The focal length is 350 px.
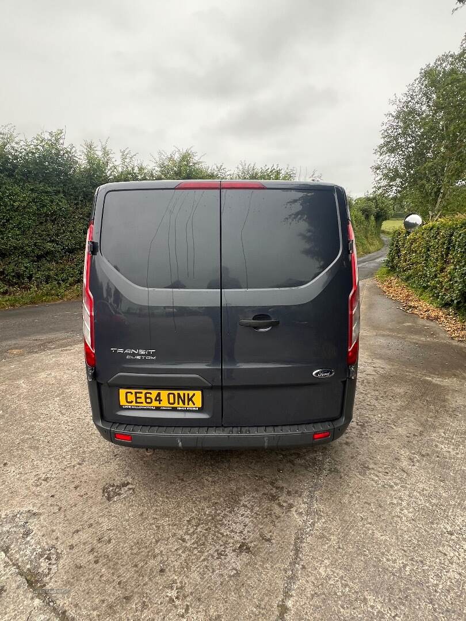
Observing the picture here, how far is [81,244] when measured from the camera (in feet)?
32.0

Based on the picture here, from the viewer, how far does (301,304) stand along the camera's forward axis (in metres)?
2.16

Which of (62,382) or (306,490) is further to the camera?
(62,382)

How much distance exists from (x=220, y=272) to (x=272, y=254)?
13.4 inches

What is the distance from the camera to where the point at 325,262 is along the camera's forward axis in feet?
7.30

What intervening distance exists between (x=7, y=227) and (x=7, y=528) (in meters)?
8.02

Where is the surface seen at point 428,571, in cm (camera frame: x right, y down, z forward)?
(103, 137, 186)

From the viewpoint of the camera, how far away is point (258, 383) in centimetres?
221

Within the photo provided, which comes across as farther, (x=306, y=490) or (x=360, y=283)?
(x=360, y=283)

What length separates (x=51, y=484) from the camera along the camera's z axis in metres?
2.53

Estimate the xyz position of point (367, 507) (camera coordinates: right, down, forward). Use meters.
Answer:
(0.88, 1.29, 2.31)

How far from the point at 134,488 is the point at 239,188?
2167 mm

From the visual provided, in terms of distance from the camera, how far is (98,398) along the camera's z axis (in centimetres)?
230

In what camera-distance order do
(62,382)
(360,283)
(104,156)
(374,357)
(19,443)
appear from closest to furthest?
(19,443) → (62,382) → (374,357) → (104,156) → (360,283)

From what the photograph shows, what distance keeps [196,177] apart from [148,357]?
13.0 meters

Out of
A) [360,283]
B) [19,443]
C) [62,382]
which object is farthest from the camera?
[360,283]

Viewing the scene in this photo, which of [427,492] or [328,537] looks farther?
[427,492]

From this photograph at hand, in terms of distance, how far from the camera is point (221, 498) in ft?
7.83

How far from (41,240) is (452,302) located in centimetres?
998

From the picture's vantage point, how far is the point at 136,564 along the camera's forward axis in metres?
1.88

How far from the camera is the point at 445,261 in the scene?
8680 mm

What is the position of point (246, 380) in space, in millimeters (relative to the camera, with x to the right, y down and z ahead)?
(84, 436, 2199)

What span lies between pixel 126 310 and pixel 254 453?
1.64m
